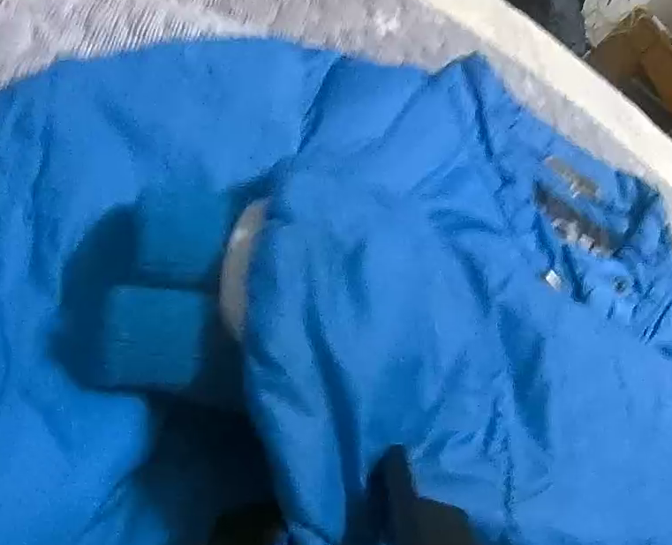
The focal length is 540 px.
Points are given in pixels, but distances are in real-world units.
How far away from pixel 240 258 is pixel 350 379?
0.037 m

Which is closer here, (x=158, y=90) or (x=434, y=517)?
(x=434, y=517)

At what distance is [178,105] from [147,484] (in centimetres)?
11.9

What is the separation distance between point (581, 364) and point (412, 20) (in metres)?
0.284

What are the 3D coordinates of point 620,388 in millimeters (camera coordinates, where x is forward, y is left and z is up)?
(188, -111, -43)

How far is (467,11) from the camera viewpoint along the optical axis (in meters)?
0.444

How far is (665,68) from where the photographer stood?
88.03 inches

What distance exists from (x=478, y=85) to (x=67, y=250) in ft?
0.760

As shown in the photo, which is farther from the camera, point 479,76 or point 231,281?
point 479,76

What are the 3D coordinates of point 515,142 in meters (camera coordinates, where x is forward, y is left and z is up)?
(0.274, -0.095, 0.071)

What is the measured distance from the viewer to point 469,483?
13.0 cm

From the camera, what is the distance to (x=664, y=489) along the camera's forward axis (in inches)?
6.87

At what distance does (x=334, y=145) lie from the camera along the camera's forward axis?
20.3cm

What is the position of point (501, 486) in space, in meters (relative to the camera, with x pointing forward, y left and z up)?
(0.134, -0.045, -0.057)

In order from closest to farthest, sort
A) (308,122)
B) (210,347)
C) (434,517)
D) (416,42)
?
1. (434,517)
2. (210,347)
3. (308,122)
4. (416,42)

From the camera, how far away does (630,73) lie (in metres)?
2.460

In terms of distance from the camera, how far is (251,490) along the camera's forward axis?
0.120m

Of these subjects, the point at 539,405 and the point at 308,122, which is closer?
the point at 539,405

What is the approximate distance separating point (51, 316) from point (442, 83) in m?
0.219

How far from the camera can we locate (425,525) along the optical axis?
8.8 centimetres

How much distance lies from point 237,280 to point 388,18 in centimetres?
29.0

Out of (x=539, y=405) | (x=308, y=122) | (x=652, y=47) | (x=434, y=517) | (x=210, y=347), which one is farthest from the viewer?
(x=652, y=47)

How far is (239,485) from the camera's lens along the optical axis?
12.0cm
